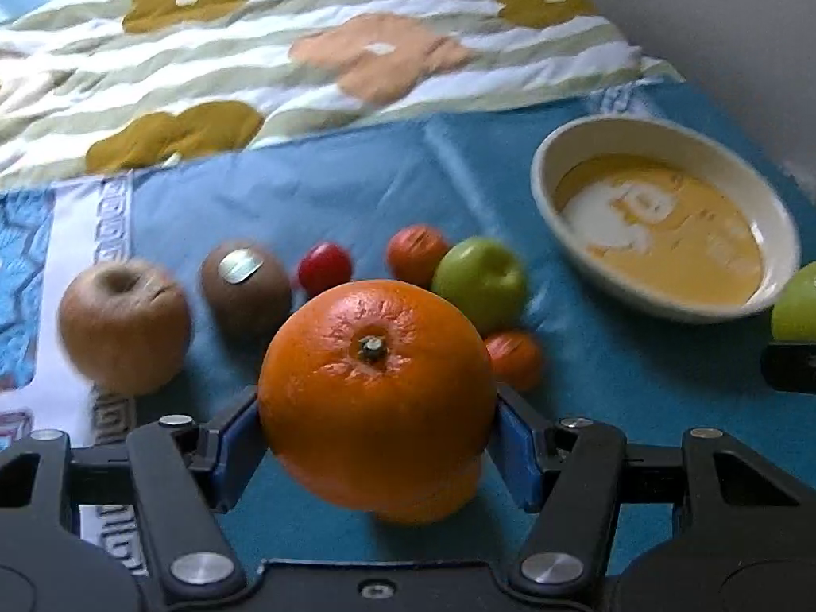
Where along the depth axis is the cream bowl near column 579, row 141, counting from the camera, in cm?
About 41.9 cm

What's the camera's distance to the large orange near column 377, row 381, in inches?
About 4.6 in

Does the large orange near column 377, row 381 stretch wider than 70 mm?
Nope

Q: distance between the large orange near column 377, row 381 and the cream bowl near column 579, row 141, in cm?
About 35.7 cm

